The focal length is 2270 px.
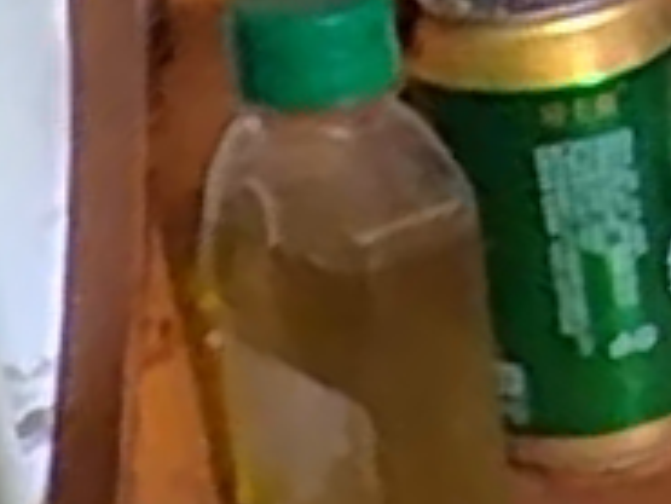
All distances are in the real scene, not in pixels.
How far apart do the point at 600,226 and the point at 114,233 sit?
0.353 feet

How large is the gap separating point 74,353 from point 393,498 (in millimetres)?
101

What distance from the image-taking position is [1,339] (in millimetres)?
526

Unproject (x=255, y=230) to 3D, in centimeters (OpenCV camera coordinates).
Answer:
(-1.6, -0.4, 46.0)

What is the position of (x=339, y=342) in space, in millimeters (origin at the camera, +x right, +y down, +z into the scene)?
(1, 18, 453)

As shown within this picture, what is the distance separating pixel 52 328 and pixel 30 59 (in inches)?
2.45

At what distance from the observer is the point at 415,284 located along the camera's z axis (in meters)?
0.449

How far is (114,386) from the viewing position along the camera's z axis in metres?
0.521

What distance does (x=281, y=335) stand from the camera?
466 millimetres

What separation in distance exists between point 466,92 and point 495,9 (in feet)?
0.068

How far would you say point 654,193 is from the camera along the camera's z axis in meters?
0.499

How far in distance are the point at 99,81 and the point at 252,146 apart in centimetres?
6.3

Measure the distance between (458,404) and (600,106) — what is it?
7.5 cm

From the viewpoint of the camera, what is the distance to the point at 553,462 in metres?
0.522

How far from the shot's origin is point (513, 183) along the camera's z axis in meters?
0.498

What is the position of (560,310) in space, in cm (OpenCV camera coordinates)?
(5.0, 1.3, 50.7)

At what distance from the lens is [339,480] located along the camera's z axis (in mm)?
472

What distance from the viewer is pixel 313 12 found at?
0.441 metres
